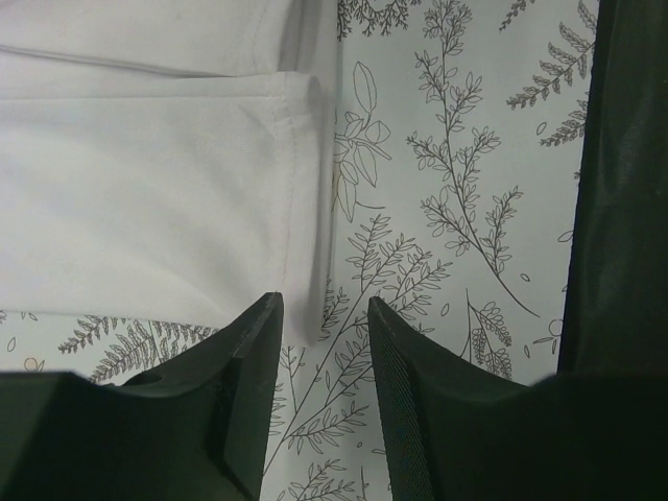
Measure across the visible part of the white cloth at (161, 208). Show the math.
True size: about 10.7 cm
Opposite edges: (161, 78), (161, 319)
Size in the image = 319 - 78 = 241 px
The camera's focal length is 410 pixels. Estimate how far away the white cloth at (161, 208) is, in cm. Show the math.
Depth = focal length * true size / size in the image = 410 * 10.7 / 241 = 18.2 cm
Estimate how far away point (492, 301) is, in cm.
16.4
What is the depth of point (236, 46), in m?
0.169
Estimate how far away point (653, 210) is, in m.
0.152
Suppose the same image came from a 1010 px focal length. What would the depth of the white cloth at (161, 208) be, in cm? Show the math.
Depth = focal length * true size / size in the image = 1010 * 10.7 / 241 = 44.8 cm
